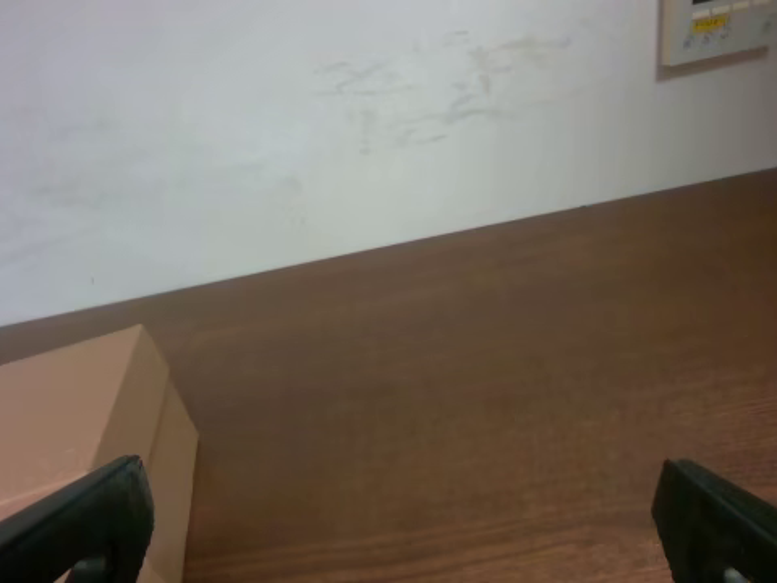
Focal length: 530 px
Relative to the hand, does the box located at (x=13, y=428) fall on the left or right?
(a) left (b) right

a

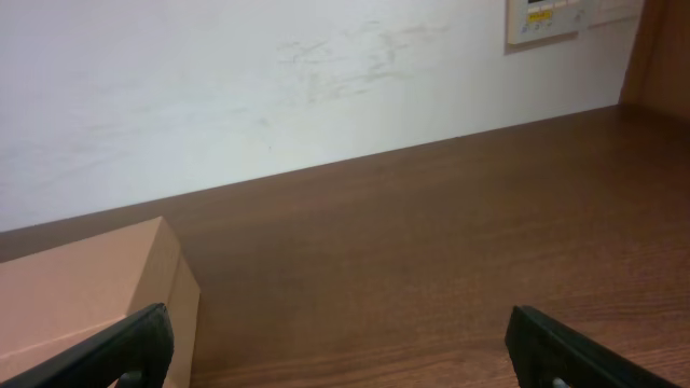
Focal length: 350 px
Relative to the hand, does the box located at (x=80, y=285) fall on the left or right?
(a) left (b) right

a

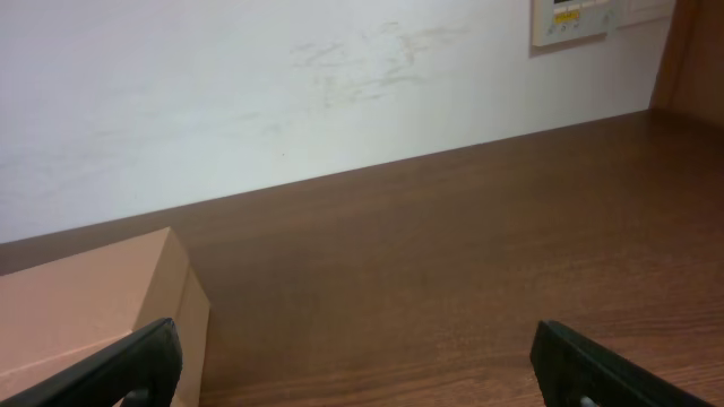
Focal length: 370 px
Relative to the hand, does the box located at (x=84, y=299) fall on the left or right?
(a) left (b) right

a

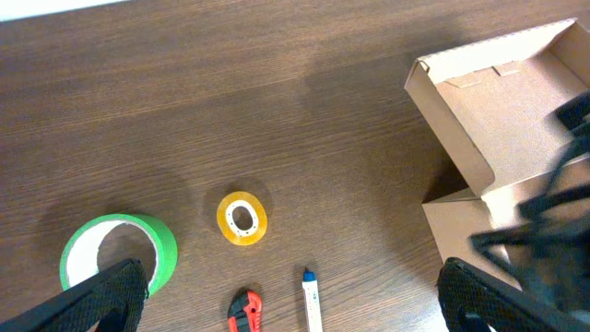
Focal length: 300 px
Relative to the hand, does the red utility knife fall on the left or right?
(a) right (b) left

b

